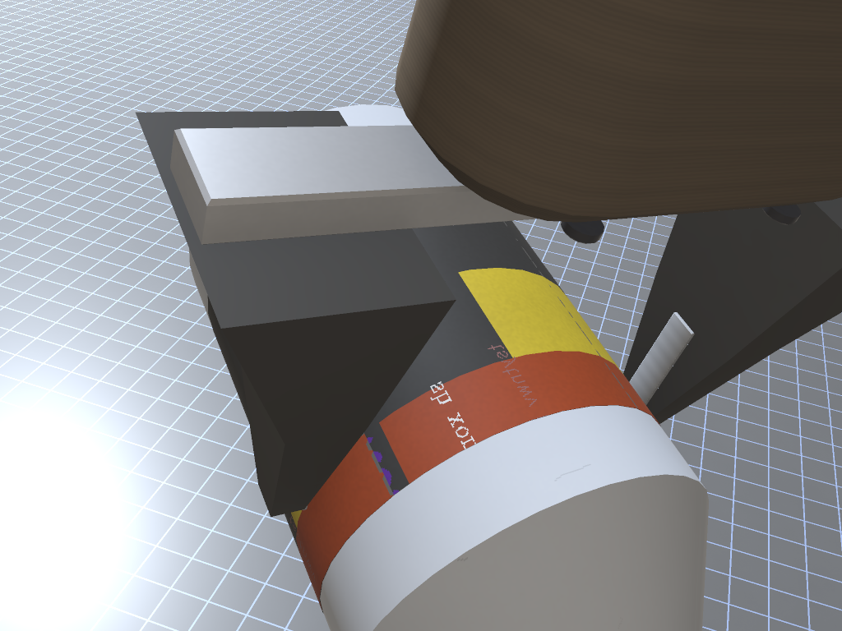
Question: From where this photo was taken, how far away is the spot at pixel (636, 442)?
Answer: approximately 0.141 m

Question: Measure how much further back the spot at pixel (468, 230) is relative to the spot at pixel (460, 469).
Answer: approximately 0.033 m

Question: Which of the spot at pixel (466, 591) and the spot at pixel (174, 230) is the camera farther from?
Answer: the spot at pixel (174, 230)

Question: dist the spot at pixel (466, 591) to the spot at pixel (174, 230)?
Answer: approximately 0.654 m

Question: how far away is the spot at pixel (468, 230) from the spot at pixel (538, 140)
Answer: approximately 0.074 m

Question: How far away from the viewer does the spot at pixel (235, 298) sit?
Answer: approximately 0.090 m

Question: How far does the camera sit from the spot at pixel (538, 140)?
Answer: approximately 0.093 m

